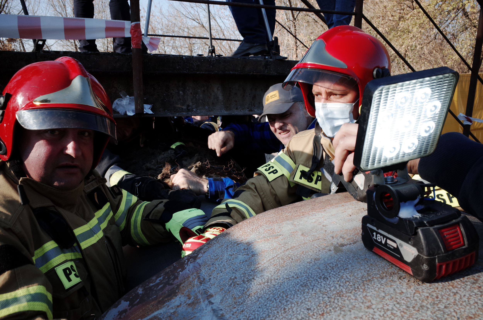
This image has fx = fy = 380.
Is the distance from the camera to the gray baseball cap near column 279, row 99 smaller than the distance from the camera to the red firefighter helmet near column 339, row 62? Reply YES or NO.
Answer: NO
Is the distance from the camera to the spot at column 319, row 165 smaller than the distance from the camera to the spot at column 129, row 67? Reply YES or NO.
Answer: YES
Is the distance from the camera to the spot at column 267, row 194 smaller than the distance from the camera to the spot at column 422, row 93? Reply YES or NO.
Answer: NO
how far is it the spot at column 422, row 93 to the red firefighter helmet near column 339, row 62
Answer in cm.
Answer: 46.8 centimeters
